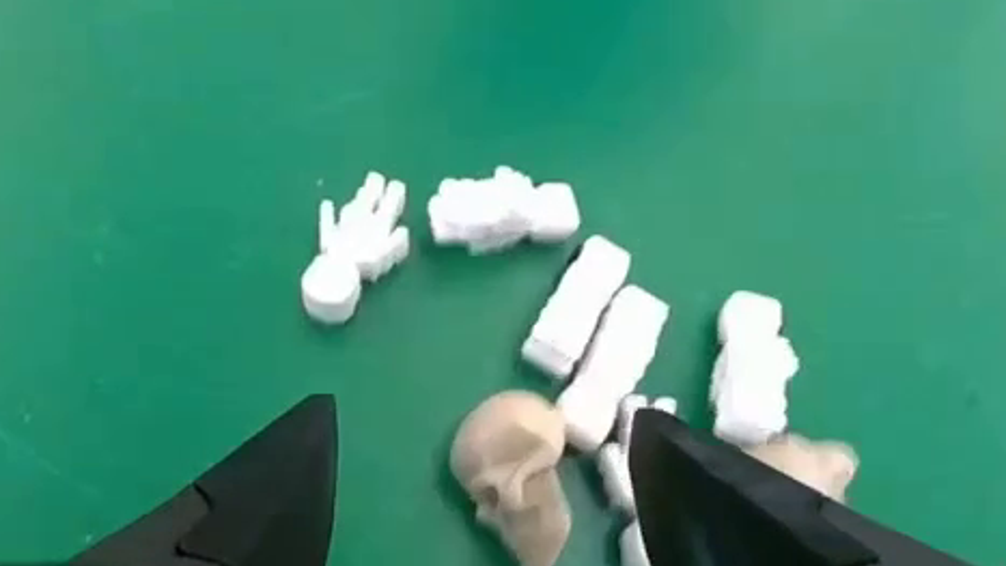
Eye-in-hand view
Ignore everything else; how wide is the small cream skull figurine at (511,435) in meters? -> About 0.017 m
Report the longest visible dimension of the small cream skull figurine at (511,435). Use meters. -> About 0.031 m
